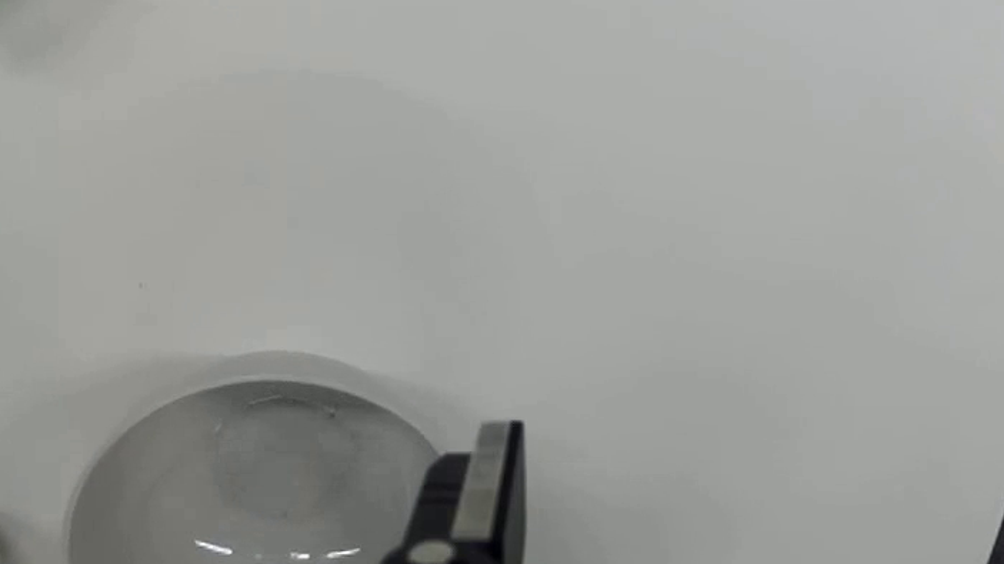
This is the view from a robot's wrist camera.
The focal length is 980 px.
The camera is 42.0 cm above the table.
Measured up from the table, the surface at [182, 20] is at 0.0 cm.
